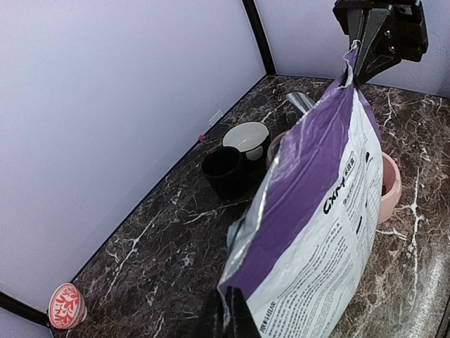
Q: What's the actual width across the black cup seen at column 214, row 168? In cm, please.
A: 8.0 cm
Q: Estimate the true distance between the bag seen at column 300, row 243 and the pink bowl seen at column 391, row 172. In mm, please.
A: 334 mm
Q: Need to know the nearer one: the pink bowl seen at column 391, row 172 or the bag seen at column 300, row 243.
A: the bag
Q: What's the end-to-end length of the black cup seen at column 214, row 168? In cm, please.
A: 11.3 cm
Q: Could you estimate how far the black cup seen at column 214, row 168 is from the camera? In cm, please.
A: 53.9 cm
